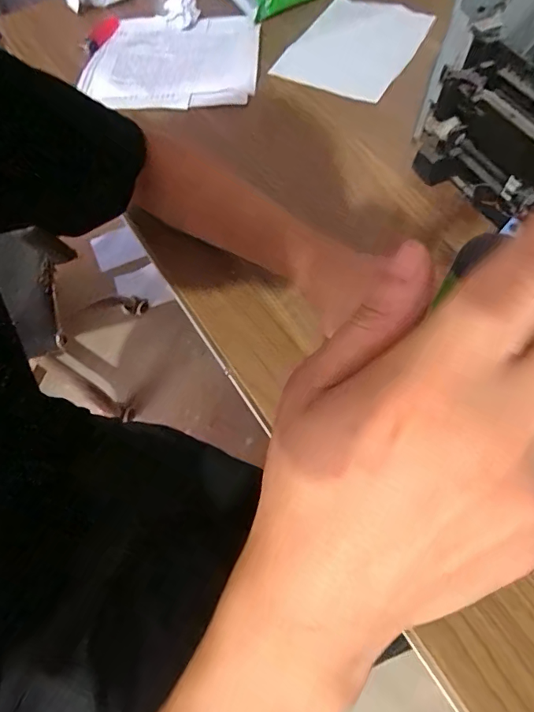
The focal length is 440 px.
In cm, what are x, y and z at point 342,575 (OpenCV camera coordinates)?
(2.3, 6.6, 13.5)

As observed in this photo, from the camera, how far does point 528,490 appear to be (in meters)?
0.118

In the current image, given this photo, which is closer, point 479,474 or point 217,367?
point 479,474

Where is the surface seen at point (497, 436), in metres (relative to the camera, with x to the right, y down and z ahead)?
(0.060, 0.021, 0.117)

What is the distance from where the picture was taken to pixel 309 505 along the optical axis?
13.7 cm

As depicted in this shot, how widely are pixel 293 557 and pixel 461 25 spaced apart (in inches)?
16.32

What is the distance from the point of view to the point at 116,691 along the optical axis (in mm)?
357

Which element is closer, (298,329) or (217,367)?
(298,329)

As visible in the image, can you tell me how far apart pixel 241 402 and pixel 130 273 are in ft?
1.778

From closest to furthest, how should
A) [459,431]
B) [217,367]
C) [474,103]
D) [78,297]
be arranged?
1. [459,431]
2. [474,103]
3. [217,367]
4. [78,297]

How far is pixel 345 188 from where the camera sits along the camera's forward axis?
0.460m

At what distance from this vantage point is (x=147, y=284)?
1374 millimetres

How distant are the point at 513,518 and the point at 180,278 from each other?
13.88 inches

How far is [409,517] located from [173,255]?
1.177 feet

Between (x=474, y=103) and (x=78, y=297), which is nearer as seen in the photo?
(x=474, y=103)

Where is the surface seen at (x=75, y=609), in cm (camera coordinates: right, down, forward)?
(-16.5, 21.7, 38.0)

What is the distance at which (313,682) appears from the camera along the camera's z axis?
144 millimetres

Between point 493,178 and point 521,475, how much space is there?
14.33 inches

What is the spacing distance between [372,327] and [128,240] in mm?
1283

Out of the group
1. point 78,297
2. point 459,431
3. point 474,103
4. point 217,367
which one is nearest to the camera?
point 459,431

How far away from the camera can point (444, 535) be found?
0.124 metres

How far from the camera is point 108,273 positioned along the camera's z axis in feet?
4.318

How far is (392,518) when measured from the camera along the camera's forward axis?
125 millimetres
